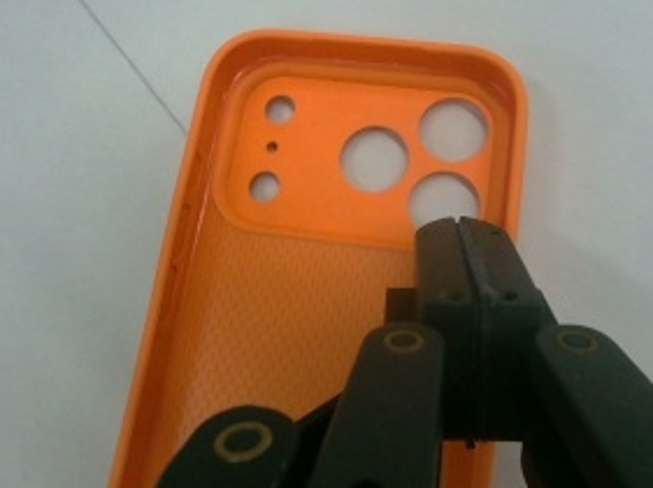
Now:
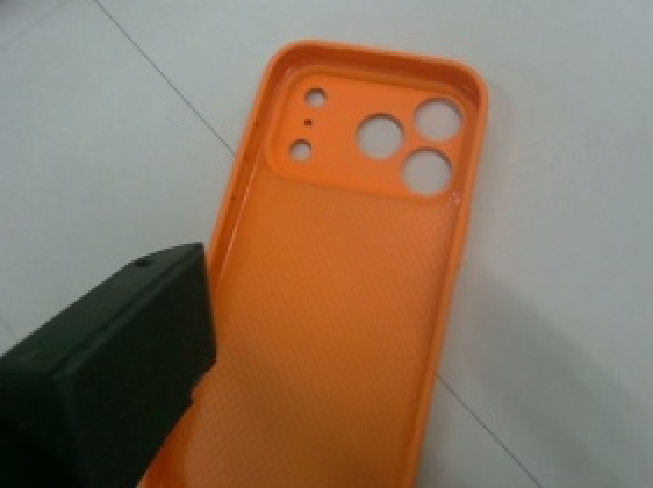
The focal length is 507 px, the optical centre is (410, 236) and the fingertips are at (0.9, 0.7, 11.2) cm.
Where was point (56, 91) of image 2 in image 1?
[0, 96]
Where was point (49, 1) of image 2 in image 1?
out of view
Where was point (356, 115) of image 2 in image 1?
[339, 131]
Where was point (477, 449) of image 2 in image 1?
out of view
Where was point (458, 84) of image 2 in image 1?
[479, 79]
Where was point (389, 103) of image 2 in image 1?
[384, 111]
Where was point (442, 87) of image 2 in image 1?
[457, 83]
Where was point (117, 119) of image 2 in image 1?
[74, 139]
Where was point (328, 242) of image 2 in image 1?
[315, 321]
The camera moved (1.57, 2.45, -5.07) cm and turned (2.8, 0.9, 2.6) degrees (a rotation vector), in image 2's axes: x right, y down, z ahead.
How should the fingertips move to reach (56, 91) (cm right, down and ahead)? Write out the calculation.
Match in image 1: (0, 96)
Lens distortion: small
Without the rotation = (0, 96) rotated by (-2.8, -0.9, -2.6) degrees = (-14, 140)
Shift in x = -14 − 56 = -70 px
Pixels from centre = -14 − 410 = -424 px
Depth = (focal length × move right − pixels from centre × move ahead) / shift = (507 × 1.57 − (-424) × (-5.07)) / (-70) = (795.99 − 2149.68) / (-70) = -1353.69 / (-70) = 19.3 cm
Right of the camera = (x − centre x) × depth / focal length = (56 − 410) × 19.3 / 507 = -13.5 cm
Down from the camera = (y − centre y) × depth / focal length = (91 − 236) × 19.3 / 507 = -5.5 cm
Offset = (right, down, depth) − fingertips = (-13.5, -5.5, 19.3) − (0.9, 0.7, 11.2) = (-14.4, -6.2, 8.1) cm
Would closing now pinch that exact spot? no
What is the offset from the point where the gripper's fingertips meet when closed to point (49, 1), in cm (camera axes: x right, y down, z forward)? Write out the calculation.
Match in image 1: out of view, so can't triangulate
Depth ≈ 19.9 cm
Right of the camera ≈ -14.3 cm
Down from the camera ≈ -9.3 cm
Offset = (right, down, depth) − fingertips = (-14.3, -9.3, 19.9) − (0.9, 0.7, 11.2) = (-15.2, -10.0, 8.7) cm
Would closing now pinch that exact spot? no
